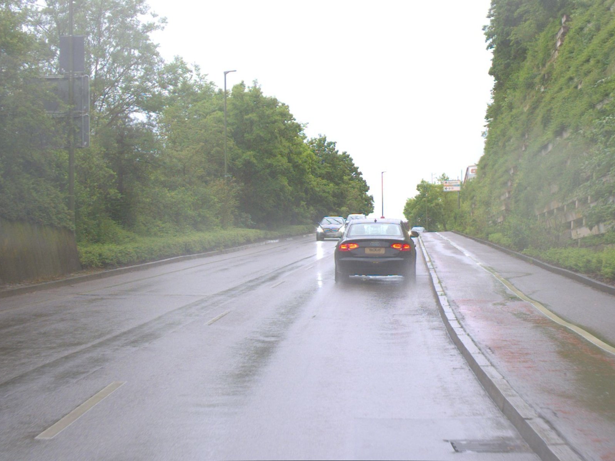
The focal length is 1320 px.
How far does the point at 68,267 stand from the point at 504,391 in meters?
19.3

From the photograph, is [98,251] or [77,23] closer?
[98,251]

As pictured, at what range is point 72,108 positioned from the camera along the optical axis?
3121 cm

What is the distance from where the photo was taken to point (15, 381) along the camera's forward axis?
11.9 metres

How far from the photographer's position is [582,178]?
124 feet

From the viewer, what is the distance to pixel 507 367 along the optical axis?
39.6ft

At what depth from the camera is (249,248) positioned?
53019 millimetres

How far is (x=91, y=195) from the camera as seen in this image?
33.3m

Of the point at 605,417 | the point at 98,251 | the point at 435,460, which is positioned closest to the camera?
the point at 435,460

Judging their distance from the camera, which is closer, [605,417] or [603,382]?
[605,417]

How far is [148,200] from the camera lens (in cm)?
4245

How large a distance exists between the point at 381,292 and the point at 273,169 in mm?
43636

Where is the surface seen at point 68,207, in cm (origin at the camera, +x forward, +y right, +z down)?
(2980, -539, -52)

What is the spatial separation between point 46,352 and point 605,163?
19.6 m

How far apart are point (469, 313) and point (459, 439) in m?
9.20

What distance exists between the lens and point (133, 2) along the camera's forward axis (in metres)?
40.8

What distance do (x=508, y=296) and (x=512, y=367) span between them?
9860 millimetres

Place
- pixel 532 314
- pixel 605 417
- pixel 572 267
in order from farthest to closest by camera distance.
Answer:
pixel 572 267 > pixel 532 314 > pixel 605 417

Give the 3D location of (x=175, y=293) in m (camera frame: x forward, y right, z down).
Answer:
(24.27, -2.44, 1.15)

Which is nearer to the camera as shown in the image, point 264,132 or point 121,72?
point 121,72

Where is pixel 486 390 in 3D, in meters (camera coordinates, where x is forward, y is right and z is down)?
(11.18, 1.52, 1.35)

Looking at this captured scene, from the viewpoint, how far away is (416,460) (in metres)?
8.19

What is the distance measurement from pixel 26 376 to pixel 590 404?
533 cm
